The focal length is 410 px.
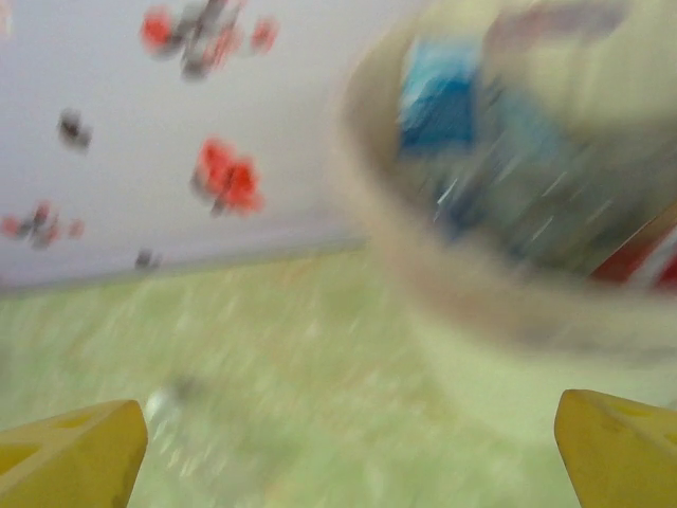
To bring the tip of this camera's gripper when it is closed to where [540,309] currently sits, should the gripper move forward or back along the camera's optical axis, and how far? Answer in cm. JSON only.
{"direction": "forward", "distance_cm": 5.5}

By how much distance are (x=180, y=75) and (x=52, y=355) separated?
0.427 meters

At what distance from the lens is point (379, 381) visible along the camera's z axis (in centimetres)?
43.8

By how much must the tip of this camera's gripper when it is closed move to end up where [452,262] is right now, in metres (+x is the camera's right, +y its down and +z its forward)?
(0.041, -0.033, 0.066)

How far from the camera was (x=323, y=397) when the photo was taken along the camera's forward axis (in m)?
0.442

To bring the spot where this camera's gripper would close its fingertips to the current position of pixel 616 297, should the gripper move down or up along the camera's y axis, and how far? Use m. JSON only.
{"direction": "up", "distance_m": 0.022}

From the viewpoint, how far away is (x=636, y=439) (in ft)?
0.225

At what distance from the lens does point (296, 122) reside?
0.447 m

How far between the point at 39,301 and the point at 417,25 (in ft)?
2.194

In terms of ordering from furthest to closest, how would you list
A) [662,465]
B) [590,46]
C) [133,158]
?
[133,158] > [590,46] > [662,465]

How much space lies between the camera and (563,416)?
91 millimetres

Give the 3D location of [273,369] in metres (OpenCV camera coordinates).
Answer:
(-0.078, 0.132, 0.474)

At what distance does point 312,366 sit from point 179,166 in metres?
0.286

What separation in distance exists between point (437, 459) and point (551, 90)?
33.8cm

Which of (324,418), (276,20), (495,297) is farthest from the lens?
(324,418)

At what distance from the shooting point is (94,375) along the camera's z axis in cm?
52.7

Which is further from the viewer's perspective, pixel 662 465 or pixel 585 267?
pixel 585 267

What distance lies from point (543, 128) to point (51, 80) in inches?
17.95

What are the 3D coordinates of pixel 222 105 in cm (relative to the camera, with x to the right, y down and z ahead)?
(-12.5, -15.7, 43.1)

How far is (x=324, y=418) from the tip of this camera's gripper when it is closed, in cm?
36.2

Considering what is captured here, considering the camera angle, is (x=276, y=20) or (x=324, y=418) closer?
(x=276, y=20)

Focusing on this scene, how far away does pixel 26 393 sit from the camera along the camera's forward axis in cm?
53.6

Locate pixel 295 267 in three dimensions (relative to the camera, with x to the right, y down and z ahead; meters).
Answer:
(-0.061, 0.017, 0.553)

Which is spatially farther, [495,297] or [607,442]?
[495,297]

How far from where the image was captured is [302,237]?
581mm

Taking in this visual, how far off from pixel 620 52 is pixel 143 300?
602 millimetres

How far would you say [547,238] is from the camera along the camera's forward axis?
23.7cm
